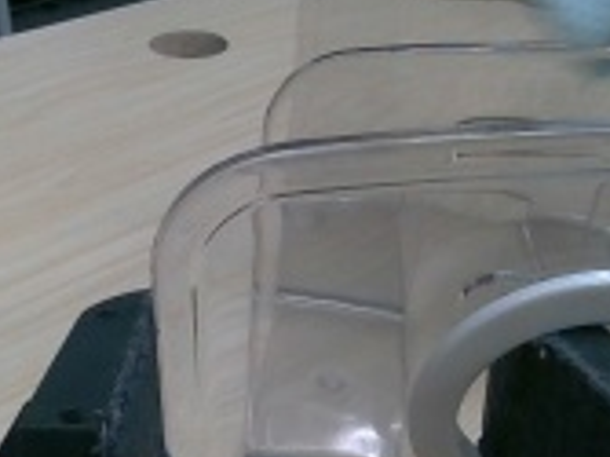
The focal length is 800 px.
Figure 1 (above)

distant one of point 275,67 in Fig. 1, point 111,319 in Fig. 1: point 275,67 in Fig. 1
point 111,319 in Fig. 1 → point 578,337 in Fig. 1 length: 5 cm
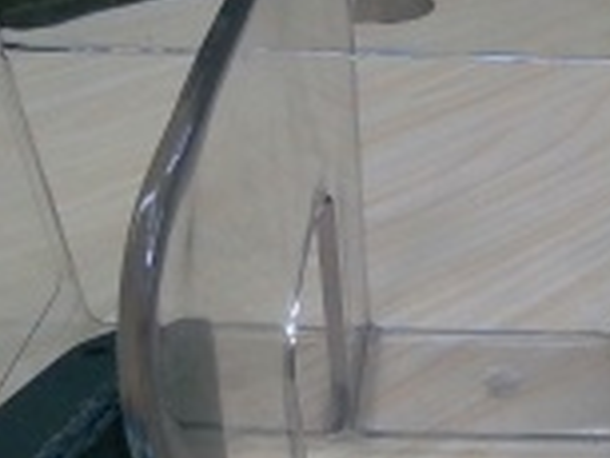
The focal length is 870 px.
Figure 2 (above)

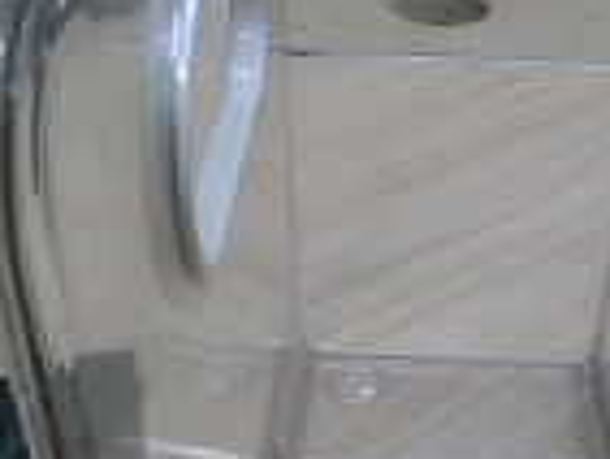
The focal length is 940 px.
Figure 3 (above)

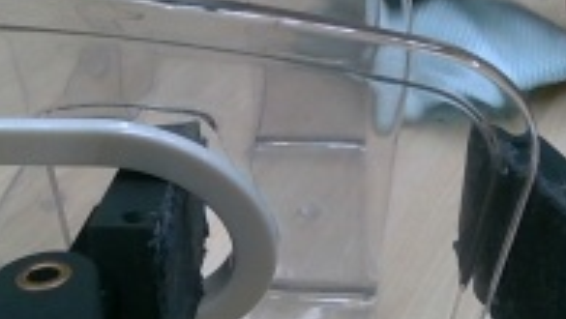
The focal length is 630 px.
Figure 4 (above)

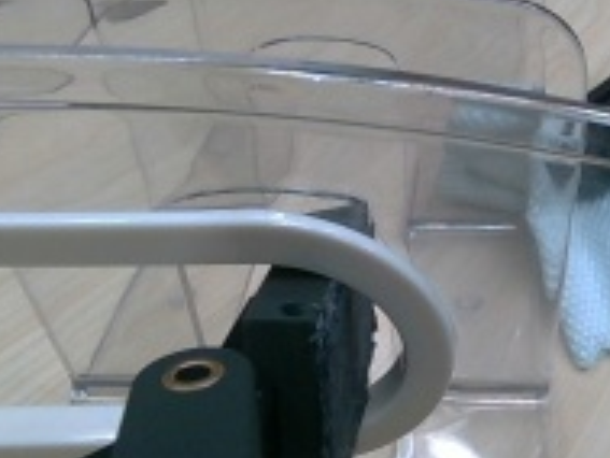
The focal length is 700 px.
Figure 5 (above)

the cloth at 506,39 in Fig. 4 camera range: 31 cm
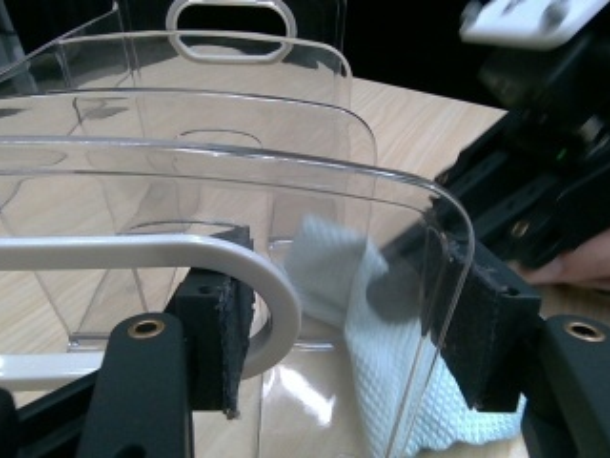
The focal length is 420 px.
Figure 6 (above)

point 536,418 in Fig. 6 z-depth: 7 cm
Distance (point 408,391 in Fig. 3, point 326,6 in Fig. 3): 10 cm
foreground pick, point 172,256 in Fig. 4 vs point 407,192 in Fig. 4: point 172,256 in Fig. 4
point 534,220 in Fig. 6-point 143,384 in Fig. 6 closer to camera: point 143,384 in Fig. 6
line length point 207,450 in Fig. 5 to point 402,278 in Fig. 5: 3 cm
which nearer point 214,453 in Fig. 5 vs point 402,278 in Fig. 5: point 214,453 in Fig. 5
